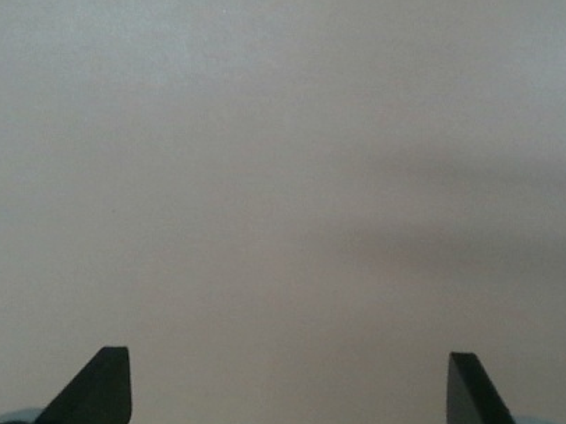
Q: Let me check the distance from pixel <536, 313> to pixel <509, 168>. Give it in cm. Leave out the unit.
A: 17.9
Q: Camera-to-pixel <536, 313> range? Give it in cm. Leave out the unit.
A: 62.9
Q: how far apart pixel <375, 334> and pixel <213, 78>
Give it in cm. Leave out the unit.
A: 35.0
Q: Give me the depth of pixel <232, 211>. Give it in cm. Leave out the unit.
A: 62.5
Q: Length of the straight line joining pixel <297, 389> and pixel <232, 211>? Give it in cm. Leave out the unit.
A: 23.2
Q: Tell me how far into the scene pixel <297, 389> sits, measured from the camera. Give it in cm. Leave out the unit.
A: 66.6
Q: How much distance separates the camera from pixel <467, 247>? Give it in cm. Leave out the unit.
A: 61.8
